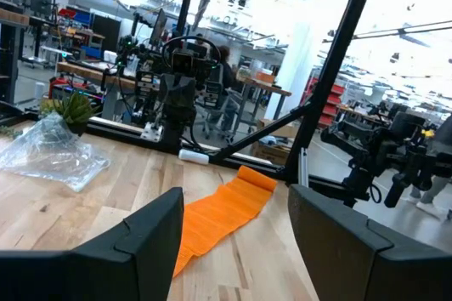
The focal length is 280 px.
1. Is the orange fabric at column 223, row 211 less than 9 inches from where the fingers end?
No.
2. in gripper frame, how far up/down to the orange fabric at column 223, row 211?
9.4 inches down.
